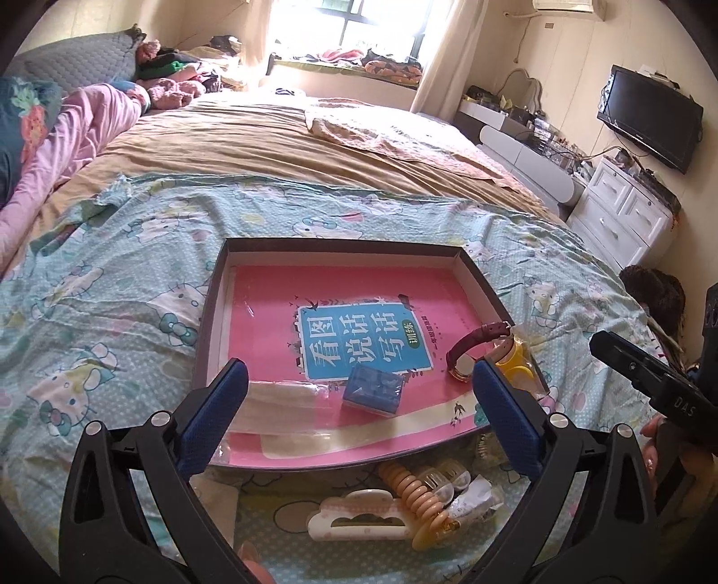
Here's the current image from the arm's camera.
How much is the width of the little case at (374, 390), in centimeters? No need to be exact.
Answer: Approximately 4 cm.
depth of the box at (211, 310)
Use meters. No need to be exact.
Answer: Approximately 0.21 m.
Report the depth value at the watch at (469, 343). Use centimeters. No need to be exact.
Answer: Approximately 22 cm.
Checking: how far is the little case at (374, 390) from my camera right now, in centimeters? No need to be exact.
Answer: Approximately 20 cm.
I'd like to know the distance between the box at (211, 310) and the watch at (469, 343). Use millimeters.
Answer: Approximately 226 mm.
